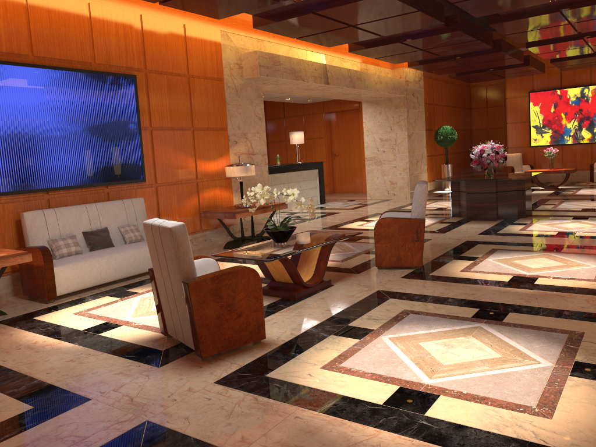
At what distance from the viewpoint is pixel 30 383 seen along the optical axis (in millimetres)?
3353

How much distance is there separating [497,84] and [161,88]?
1501 centimetres

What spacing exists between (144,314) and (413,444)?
305 cm

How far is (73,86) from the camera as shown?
6.25 metres

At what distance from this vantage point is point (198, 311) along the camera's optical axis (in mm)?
3432

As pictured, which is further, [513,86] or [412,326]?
[513,86]

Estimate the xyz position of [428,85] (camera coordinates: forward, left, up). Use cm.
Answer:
(1592, -402, 361)

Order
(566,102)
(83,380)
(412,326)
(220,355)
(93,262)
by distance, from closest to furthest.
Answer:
(83,380) → (220,355) → (412,326) → (93,262) → (566,102)

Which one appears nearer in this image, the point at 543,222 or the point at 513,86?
the point at 543,222

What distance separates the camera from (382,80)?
1257 centimetres

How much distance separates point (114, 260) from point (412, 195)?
974cm

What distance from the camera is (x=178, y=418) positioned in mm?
2767

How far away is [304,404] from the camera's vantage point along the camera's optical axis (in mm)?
2831

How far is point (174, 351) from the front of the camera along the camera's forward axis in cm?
374

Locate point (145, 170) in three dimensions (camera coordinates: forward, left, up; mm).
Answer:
(7186, 2129, 455)

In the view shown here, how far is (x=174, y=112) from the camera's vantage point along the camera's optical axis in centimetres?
761

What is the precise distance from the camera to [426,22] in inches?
317

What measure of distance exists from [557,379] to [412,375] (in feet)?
2.62

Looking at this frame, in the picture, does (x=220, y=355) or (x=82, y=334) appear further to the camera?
(x=82, y=334)

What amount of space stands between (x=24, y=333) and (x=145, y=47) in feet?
14.1

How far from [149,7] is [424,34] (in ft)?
15.5

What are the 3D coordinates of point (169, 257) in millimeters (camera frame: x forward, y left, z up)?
(3531, 879, -374)

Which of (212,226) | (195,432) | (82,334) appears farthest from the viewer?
(212,226)
